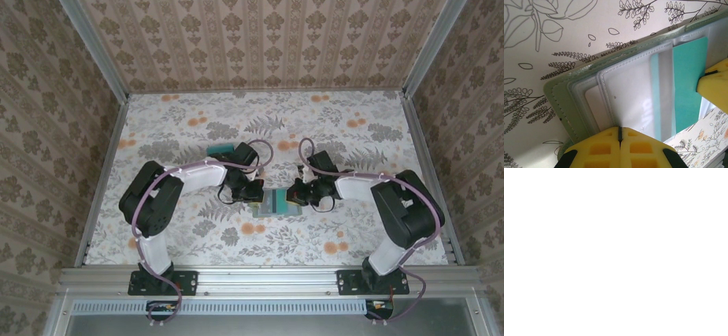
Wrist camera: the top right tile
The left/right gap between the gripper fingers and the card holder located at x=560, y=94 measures 3.2 centimetres left.
